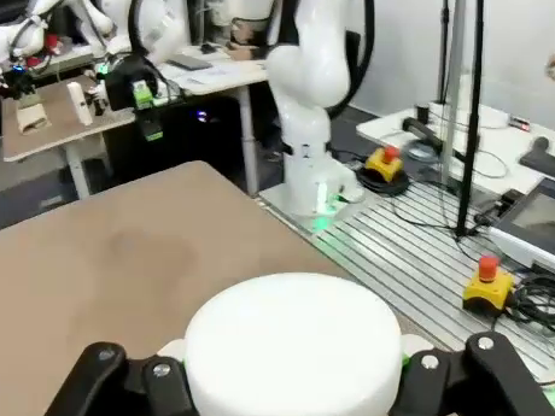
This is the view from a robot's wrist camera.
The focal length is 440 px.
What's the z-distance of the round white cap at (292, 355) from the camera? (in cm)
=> 10.3
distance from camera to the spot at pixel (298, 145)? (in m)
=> 0.985
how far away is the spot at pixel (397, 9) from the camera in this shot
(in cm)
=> 280.4
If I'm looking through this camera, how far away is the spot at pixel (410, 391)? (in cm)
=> 9.9
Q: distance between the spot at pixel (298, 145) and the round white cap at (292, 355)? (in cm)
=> 90.1
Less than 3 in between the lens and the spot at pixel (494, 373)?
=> nope
